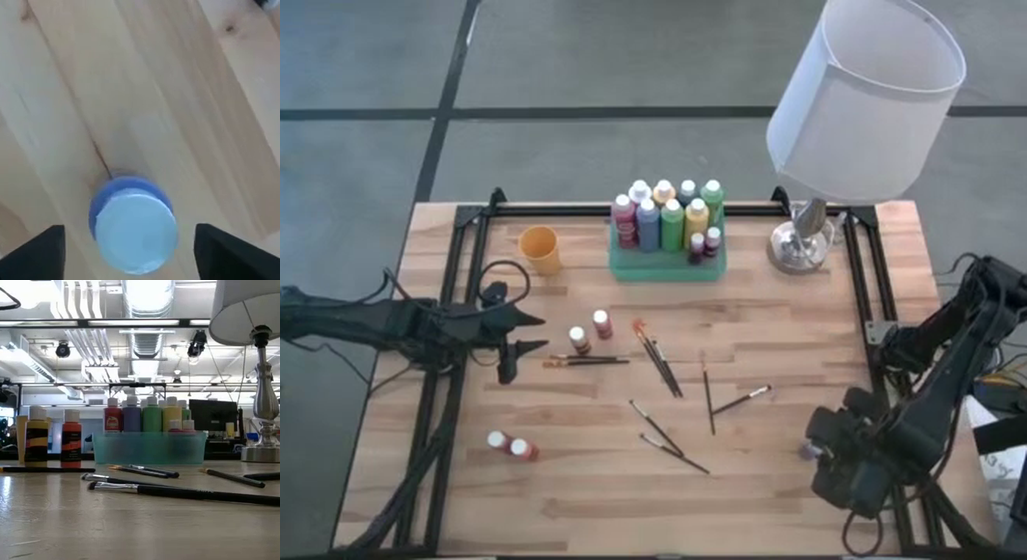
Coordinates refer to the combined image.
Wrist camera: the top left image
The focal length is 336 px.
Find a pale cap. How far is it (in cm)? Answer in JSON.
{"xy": [132, 230], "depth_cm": 11.1}
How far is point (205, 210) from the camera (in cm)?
19.3
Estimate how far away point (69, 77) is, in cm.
18.8
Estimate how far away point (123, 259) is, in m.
0.11
